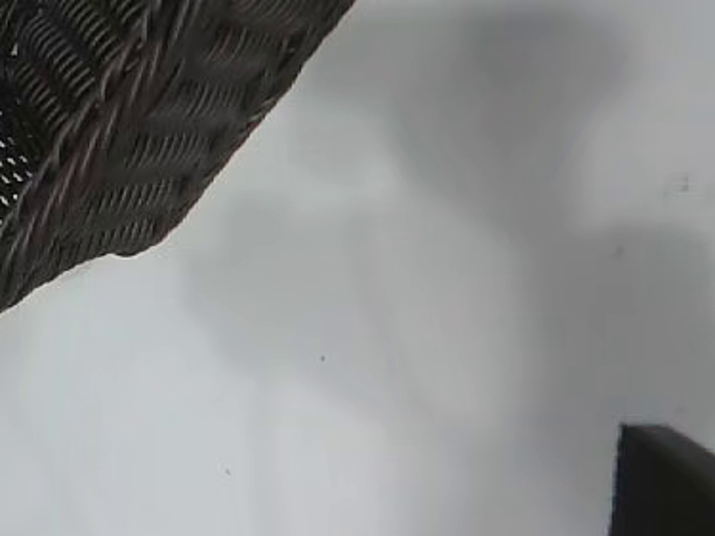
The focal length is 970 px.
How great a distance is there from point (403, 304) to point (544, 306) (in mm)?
46

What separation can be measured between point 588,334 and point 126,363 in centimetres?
18.1

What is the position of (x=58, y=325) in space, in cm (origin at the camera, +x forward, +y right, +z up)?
(39.6, -12.4, -2.4)

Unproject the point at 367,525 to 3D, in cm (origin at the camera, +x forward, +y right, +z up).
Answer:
(31.6, 0.3, -8.3)

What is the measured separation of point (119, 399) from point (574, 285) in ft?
0.612

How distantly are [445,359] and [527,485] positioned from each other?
4.3cm

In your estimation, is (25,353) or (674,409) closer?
(674,409)

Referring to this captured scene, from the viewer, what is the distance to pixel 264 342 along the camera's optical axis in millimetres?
340

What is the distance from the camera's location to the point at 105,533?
1.240 ft

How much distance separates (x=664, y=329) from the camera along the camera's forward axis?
0.269 m

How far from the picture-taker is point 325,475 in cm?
32.5

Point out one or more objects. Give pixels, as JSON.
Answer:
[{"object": "basket", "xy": [126, 65]}]

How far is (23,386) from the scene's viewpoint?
40.7 centimetres

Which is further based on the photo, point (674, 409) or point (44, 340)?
point (44, 340)

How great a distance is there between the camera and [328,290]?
326 millimetres

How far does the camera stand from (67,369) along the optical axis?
0.392 meters

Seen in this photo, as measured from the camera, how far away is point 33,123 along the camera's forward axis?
1.267 feet
